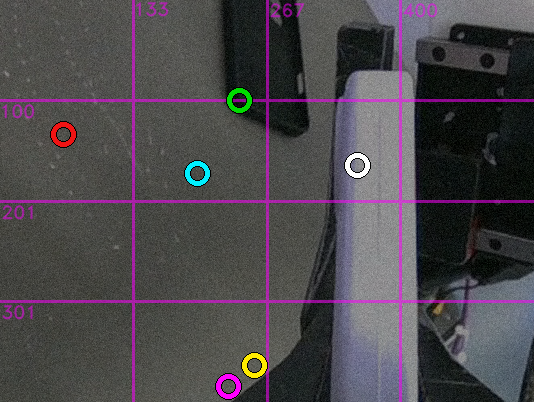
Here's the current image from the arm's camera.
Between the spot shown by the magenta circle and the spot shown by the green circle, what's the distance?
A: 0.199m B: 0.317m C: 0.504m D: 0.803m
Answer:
A: 0.199m
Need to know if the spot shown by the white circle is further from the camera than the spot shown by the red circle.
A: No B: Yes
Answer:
A: No
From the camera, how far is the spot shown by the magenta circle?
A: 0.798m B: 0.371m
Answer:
B: 0.371m
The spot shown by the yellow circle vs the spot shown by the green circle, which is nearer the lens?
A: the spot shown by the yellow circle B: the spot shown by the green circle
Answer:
A: the spot shown by the yellow circle
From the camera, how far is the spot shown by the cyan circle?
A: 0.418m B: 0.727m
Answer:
A: 0.418m
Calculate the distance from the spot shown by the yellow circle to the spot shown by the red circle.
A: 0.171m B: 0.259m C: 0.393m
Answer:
A: 0.171m
